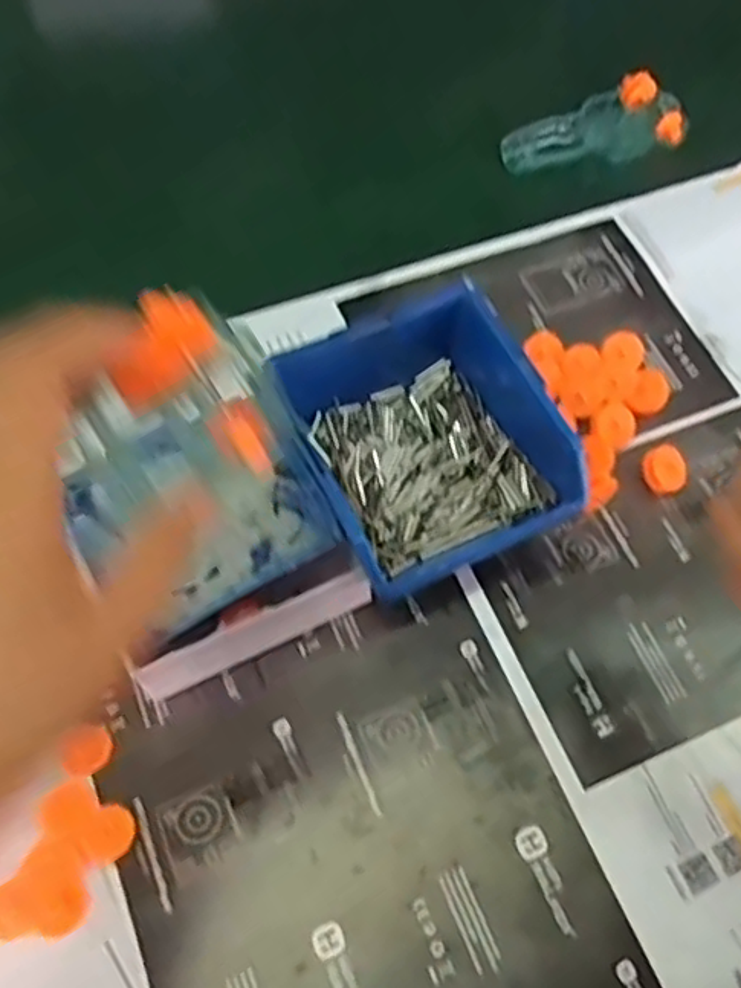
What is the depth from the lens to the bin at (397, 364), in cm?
40.4
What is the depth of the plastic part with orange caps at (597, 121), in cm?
56.0
